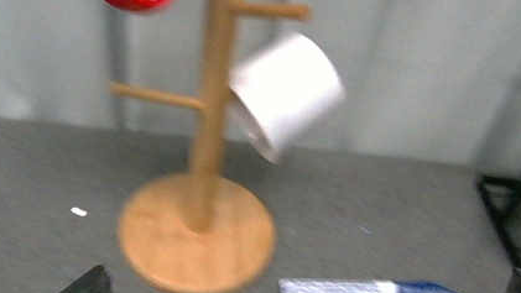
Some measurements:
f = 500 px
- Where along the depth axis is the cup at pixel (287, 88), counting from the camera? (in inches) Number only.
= 12.9
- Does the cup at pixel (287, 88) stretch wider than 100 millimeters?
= no
